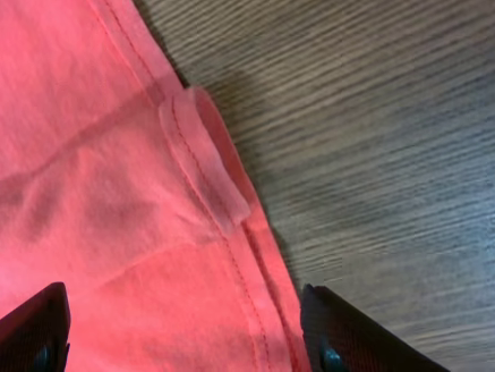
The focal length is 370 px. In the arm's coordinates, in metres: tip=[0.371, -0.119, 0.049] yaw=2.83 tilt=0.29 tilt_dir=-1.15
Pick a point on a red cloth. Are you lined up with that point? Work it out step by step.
Red cloth: pixel (40, 168)
Spot straight below the gripper: (219, 229)
Error right in the image: about -0.083 m
Error up in the image: about 0.019 m
Image right, in the arm's axes = (cos(yaw), sin(yaw)) = (cos(2.83), sin(2.83)) = (-0.952, 0.307)
Image up, in the arm's axes = (-sin(yaw), cos(yaw)) = (-0.307, -0.952)
Move = error right * image right + error up * image up = -0.083 * (-0.952, 0.307) + 0.019 * (-0.307, -0.952) = (0.073, -0.044) m
Goal = tip + move = (0.371, -0.119) + (0.073, -0.044) = (0.444, -0.163) m
Distance to move = sqrt(0.073^2 + (-0.044)^2) = 0.085 m
Lined up (within 0.02 m)? 0.085 >= 0.02, so no
